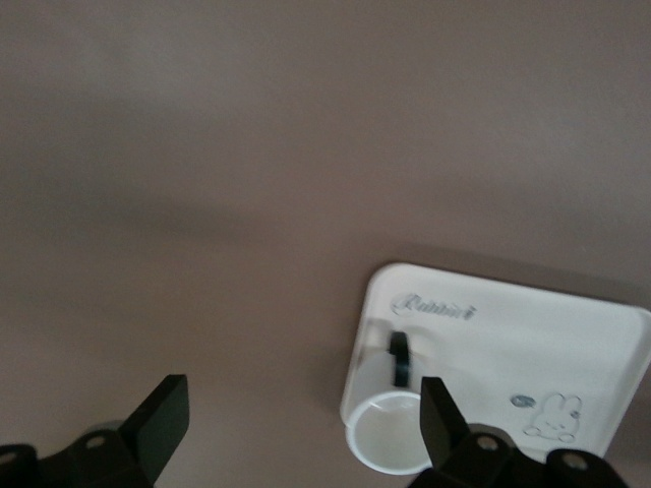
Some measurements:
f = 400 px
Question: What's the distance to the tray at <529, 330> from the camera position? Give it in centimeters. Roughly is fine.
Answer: 42

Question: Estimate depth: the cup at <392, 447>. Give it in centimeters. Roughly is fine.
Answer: 40

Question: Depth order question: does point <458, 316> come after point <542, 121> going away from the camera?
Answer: yep

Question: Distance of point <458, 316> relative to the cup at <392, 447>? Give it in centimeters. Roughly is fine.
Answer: 15

